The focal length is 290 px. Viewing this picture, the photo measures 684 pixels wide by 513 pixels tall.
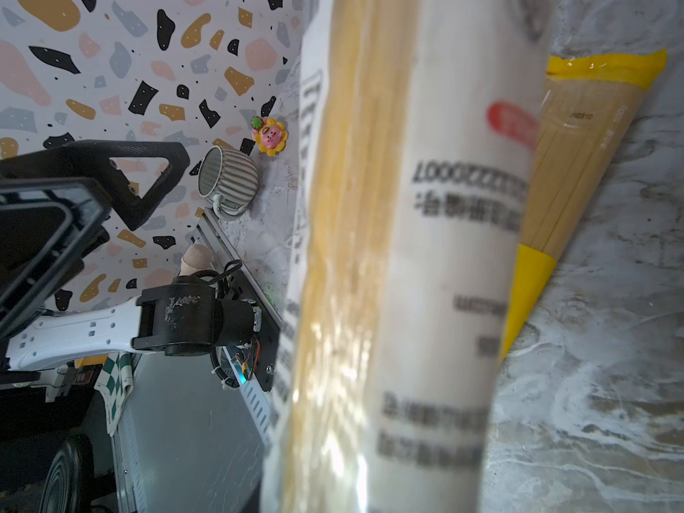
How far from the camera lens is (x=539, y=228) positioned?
0.724 ft

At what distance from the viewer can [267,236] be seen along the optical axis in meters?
0.48

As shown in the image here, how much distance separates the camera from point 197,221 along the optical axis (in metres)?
0.65

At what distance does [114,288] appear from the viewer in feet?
2.05

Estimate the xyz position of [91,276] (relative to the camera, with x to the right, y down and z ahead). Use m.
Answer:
(-0.497, 0.037, 0.592)

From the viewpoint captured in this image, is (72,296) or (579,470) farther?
(72,296)

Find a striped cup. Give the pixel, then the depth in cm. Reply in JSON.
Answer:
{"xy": [225, 176], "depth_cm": 47.0}

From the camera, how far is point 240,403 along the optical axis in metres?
0.44

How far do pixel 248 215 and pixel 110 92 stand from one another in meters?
0.28

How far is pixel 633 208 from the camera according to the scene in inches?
8.06

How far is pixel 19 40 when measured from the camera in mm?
402

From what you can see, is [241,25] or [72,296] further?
[72,296]

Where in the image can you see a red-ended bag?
[392,266]

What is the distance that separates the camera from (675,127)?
0.20 m

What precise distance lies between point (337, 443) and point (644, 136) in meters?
0.30

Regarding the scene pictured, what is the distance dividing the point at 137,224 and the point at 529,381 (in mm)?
332

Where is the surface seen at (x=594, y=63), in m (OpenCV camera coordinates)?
(0.200, -0.143, 0.219)

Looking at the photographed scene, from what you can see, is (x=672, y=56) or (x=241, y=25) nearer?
(x=672, y=56)

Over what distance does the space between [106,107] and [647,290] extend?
706 millimetres
